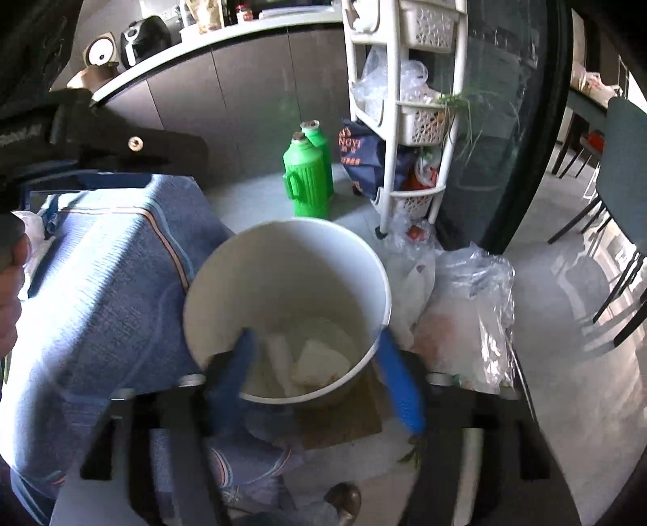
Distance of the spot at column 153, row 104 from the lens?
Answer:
About 0.706 metres from the camera.
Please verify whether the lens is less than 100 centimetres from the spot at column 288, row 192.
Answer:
yes
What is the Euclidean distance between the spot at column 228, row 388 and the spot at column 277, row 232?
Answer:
Best guess: 0.225 metres.
